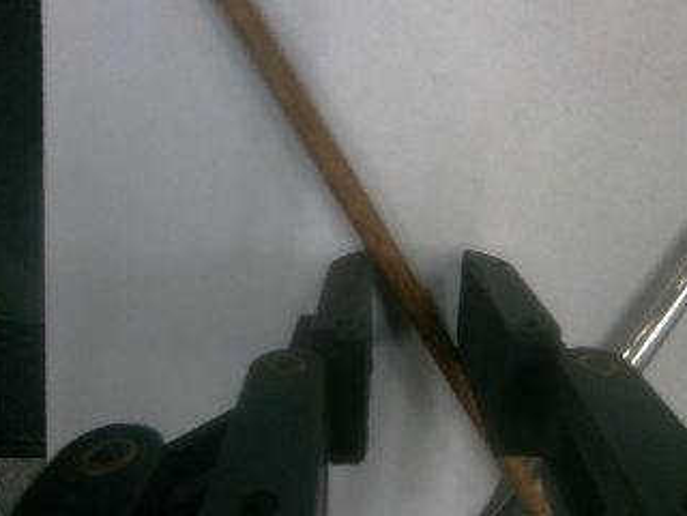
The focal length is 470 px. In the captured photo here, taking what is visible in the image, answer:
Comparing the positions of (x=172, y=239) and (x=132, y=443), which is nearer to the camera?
(x=132, y=443)

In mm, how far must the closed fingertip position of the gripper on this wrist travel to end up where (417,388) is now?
24

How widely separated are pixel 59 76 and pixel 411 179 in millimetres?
78

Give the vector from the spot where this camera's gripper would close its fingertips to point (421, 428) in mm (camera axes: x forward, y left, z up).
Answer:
(6, -4, -35)

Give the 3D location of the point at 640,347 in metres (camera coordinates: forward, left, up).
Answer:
(0.113, -0.076, -0.023)

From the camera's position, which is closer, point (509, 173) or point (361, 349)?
point (361, 349)

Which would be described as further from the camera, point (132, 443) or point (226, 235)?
point (226, 235)

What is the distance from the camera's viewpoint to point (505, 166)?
0.105 m

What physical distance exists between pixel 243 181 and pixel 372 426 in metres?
0.068

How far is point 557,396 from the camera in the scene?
0.066m

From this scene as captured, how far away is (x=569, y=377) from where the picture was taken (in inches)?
2.48

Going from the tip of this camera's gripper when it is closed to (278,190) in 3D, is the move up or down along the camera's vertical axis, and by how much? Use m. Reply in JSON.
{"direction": "up", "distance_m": 0.024}

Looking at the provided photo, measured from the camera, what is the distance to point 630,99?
0.101 meters

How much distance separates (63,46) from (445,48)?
8.0 centimetres

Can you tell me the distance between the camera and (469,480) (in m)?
0.121

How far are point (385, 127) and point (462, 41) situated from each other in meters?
0.025

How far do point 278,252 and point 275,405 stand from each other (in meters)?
0.053

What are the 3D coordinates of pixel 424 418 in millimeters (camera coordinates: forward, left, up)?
(117, -21, -41)

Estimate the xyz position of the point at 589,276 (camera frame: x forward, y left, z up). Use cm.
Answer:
(11.0, -6.0, -0.4)

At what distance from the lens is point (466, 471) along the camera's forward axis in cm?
12.0

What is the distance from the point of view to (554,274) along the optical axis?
0.110m

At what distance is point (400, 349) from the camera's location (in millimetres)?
114

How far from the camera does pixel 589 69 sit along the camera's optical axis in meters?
0.100

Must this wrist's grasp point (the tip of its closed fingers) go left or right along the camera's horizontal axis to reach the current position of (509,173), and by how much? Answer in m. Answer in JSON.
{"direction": "right", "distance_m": 0.022}

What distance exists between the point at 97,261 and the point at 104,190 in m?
0.016
